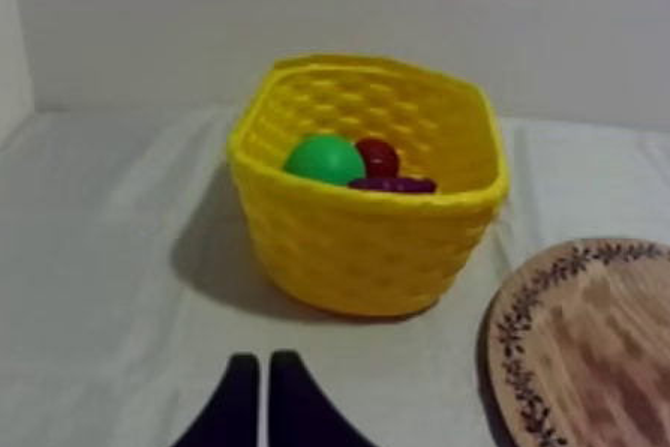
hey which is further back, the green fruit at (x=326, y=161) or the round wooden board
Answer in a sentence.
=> Between the green fruit at (x=326, y=161) and the round wooden board, the more distant from the lens is the green fruit.
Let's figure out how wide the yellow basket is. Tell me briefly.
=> Edge to edge, the yellow basket spans 0.169 metres.
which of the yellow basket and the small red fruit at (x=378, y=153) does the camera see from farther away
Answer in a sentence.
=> Of the yellow basket and the small red fruit at (x=378, y=153), the one farther from the camera is the small red fruit.
